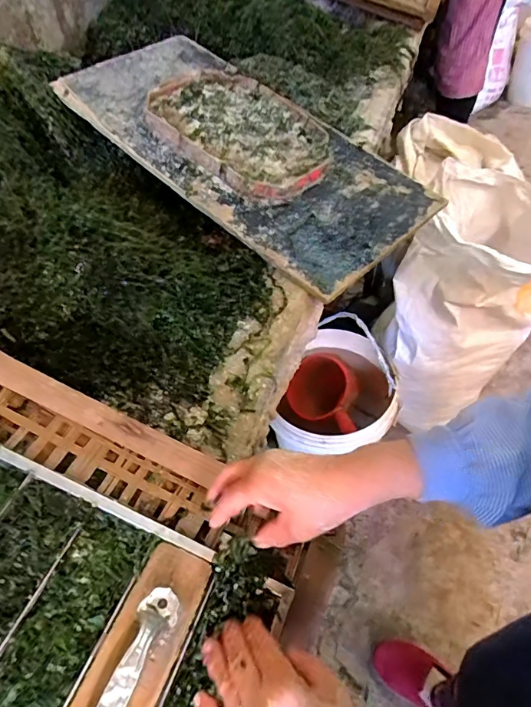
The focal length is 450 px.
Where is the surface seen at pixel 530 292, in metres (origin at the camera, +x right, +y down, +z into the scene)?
(0.628, -0.144, 1.067)

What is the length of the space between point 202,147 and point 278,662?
0.778 metres

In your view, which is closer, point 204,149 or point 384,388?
point 204,149

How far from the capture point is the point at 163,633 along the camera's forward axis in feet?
1.177

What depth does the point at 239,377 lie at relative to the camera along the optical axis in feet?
1.936

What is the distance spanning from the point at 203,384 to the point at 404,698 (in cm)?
86.2

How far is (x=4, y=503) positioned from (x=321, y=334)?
89.6 cm

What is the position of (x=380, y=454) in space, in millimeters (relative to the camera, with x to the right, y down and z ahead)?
(87, 76, 340)

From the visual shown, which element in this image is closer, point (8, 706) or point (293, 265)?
point (8, 706)

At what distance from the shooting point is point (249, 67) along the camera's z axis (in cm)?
97.3

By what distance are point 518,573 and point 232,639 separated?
3.359ft

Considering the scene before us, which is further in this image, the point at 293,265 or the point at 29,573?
the point at 293,265

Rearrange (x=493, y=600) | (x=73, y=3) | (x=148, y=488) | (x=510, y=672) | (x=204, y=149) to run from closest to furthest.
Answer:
(x=148, y=488) < (x=510, y=672) < (x=204, y=149) < (x=493, y=600) < (x=73, y=3)

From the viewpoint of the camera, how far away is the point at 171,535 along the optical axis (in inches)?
16.04

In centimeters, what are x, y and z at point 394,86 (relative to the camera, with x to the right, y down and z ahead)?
(33.3, -69.3, 116.9)

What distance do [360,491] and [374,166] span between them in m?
0.703

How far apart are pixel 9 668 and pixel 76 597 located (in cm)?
6.1

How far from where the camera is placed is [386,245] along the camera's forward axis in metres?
0.738

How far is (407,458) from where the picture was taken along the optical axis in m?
0.336

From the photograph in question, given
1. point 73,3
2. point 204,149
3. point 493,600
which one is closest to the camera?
point 204,149

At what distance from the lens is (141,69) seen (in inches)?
37.60

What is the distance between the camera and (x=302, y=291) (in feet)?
2.237

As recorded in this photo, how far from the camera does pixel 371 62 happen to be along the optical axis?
1262 millimetres
